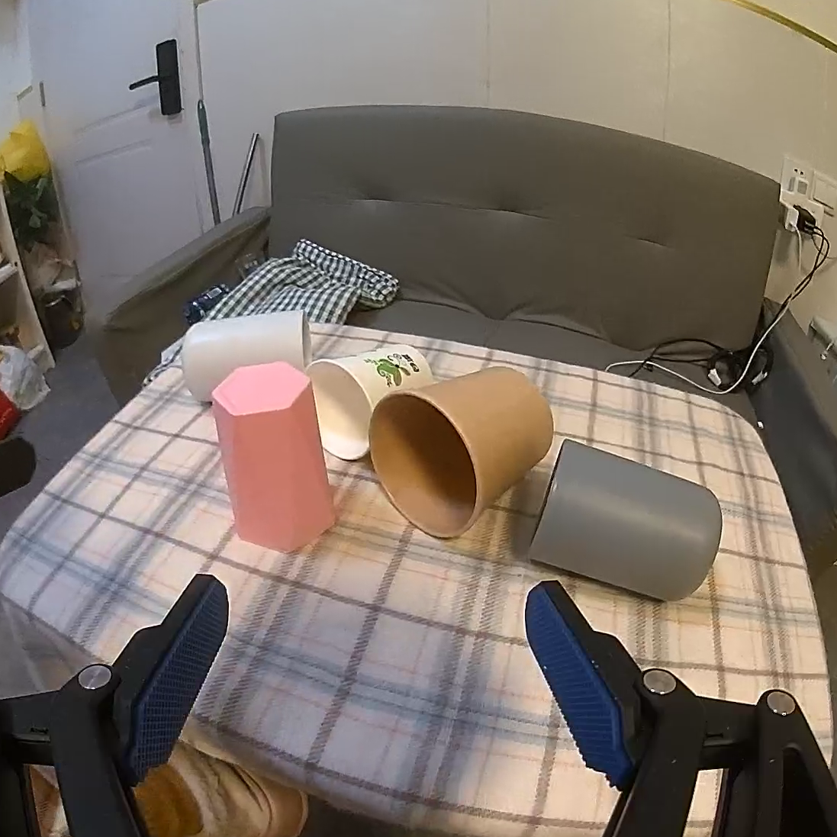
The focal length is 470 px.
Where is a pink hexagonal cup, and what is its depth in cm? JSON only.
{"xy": [265, 418], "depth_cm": 21.8}
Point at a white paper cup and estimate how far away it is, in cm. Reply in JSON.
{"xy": [215, 349], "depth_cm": 34.3}
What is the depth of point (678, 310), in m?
0.773
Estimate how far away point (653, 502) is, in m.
0.208
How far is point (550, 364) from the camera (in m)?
0.422
